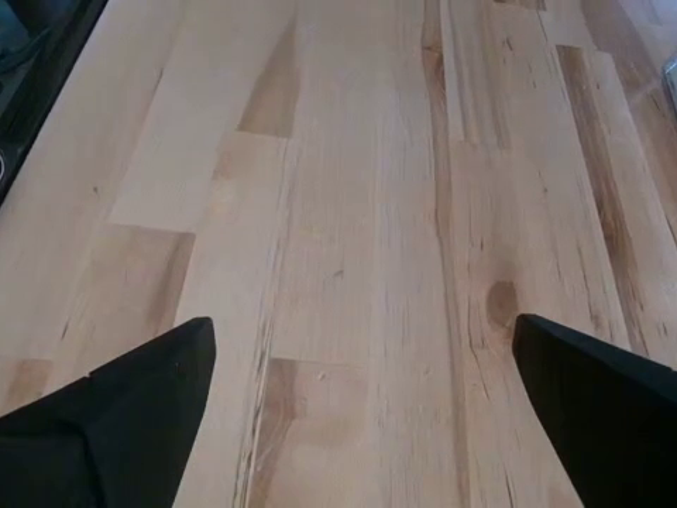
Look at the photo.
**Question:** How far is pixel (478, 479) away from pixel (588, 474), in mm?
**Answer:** ~118 millimeters

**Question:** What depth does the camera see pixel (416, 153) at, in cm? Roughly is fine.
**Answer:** ~27 centimeters

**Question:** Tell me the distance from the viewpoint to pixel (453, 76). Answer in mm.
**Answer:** ~307 millimeters

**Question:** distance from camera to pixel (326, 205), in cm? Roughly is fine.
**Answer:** ~24 centimeters

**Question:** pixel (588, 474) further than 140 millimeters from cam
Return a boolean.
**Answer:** False

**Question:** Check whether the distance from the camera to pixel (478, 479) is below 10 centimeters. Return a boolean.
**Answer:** False

